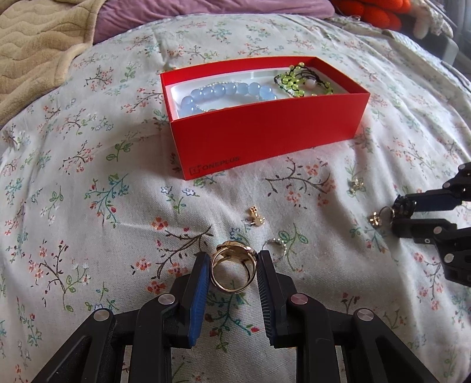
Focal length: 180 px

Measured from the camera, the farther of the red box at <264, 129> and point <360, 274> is the red box at <264, 129>.
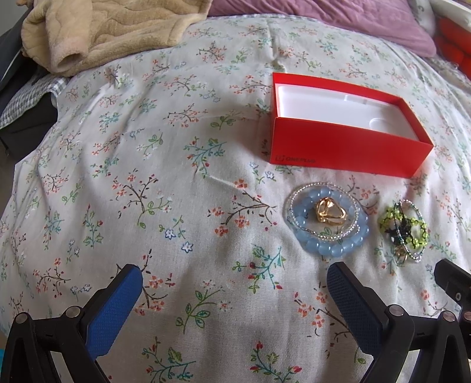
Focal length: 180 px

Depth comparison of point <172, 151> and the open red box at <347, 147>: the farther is point <172, 151>.
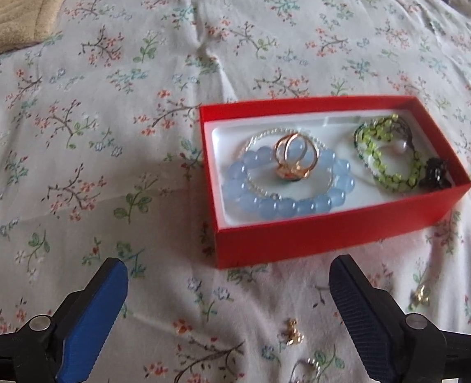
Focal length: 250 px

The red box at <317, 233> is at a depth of 0.165m.
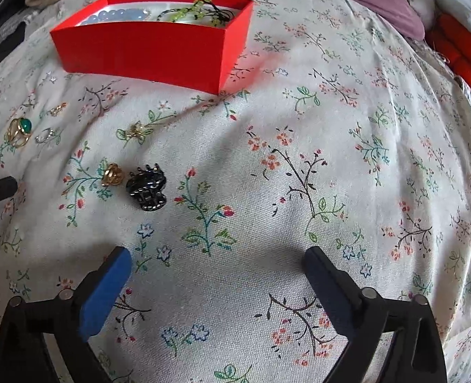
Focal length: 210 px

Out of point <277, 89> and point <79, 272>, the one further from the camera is point <277, 89>.
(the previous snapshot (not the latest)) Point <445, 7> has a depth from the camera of 0.369m.
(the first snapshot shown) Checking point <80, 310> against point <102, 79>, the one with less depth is point <80, 310>.
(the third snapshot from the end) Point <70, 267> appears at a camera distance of 0.161m.
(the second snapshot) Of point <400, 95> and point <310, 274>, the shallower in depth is point <310, 274>.
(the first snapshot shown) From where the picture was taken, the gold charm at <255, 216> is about 0.151m away.
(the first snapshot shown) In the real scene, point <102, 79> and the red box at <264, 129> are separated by 0.301m, point to point.
